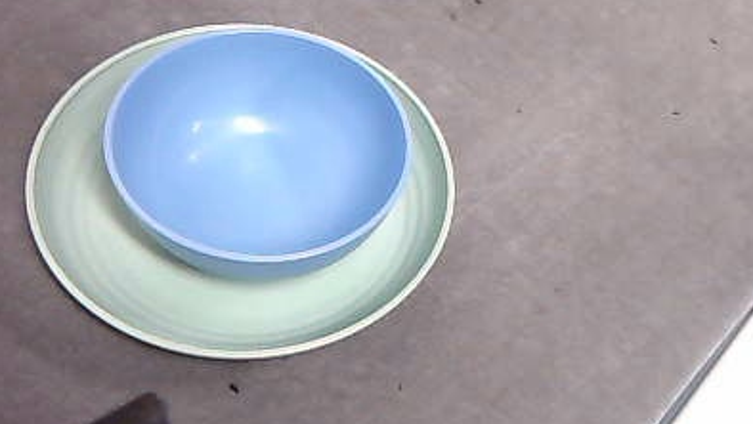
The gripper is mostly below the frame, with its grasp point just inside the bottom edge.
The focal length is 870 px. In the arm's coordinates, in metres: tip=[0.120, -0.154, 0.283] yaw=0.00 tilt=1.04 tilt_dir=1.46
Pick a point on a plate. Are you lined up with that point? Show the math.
Plate: at (117, 264)
Spot straight below the gripper: below the picture
Error right in the picture ≈ -0.135 m
Error up in the picture ≈ 0.178 m
Picture right, in the arm's axes = (cos(yaw), sin(yaw)) = (cos(0.00), sin(0.00)) = (1.000, 0.000)
Picture up, in the arm's axes = (-sin(yaw), cos(yaw)) = (0.000, 1.000)
Move = error right × picture right + error up × picture up = -0.135 × (1.000, 0.000) + 0.178 × (0.000, 1.000) = (-0.135, 0.178) m
New position = tip + move = (0.120, -0.154) + (-0.135, 0.178) = (-0.015, 0.024) m
Length of the move = √((-0.135)² + 0.178²) = 0.223 m
Lined up (within 0.02 m)? 0.223 ≥ 0.02, so no
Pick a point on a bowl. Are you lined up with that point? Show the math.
Bowl: at (253, 148)
Spot straight below the gripper: below the picture
Error right in the picture ≈ -0.085 m
Error up in the picture ≈ 0.254 m
Picture right, in the arm's axes = (cos(yaw), sin(yaw)) = (cos(0.00), sin(0.00)) = (1.000, 0.000)
Picture up, in the arm's axes = (-sin(yaw), cos(yaw)) = (0.000, 1.000)
Move = error right × picture right + error up × picture up = -0.085 × (1.000, 0.000) + 0.254 × (0.000, 1.000) = (-0.085, 0.254) m
New position = tip + move = (0.120, -0.154) + (-0.085, 0.254) = (0.035, 0.100) m
Length of the move = √((-0.085)² + 0.254²) = 0.268 m
Lined up (within 0.02 m)? 0.268 ≥ 0.02, so no
